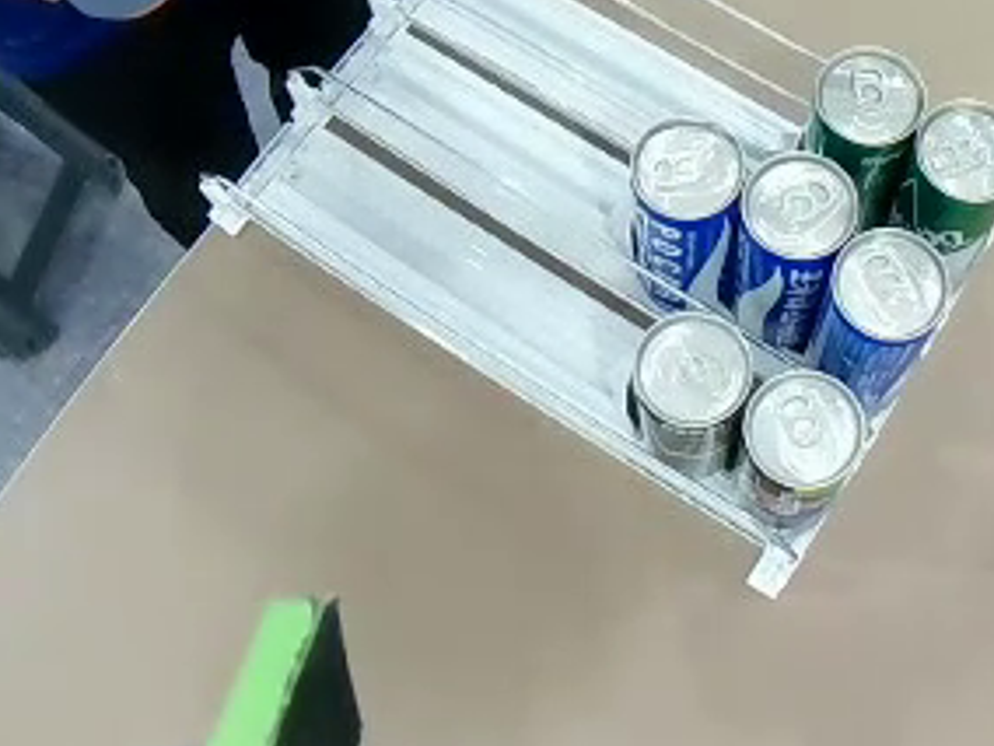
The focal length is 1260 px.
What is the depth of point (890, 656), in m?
0.609
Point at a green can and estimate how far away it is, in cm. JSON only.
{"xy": [967, 169], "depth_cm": 55.6}
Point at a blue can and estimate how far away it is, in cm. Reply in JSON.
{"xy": [687, 169], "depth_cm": 55.8}
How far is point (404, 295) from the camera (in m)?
0.674
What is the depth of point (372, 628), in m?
0.610
